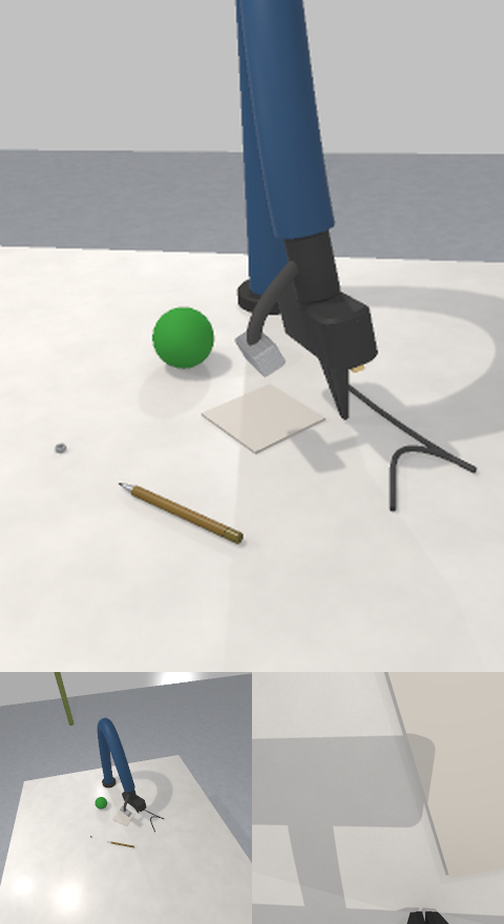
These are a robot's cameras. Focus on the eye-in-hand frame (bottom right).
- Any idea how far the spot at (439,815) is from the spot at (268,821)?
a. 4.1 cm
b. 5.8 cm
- b
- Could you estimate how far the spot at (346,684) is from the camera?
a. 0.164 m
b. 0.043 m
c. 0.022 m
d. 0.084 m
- d
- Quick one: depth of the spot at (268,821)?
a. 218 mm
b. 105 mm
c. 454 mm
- b
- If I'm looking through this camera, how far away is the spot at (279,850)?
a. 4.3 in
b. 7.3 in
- a
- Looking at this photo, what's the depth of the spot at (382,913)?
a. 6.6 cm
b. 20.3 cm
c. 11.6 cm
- c
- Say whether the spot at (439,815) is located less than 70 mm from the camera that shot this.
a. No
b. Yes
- a
